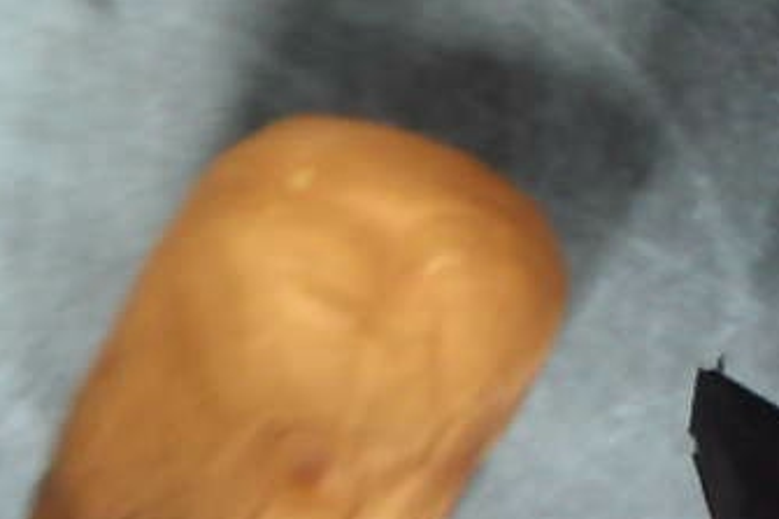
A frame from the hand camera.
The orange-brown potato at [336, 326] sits 20 mm from the gripper's fingertips.
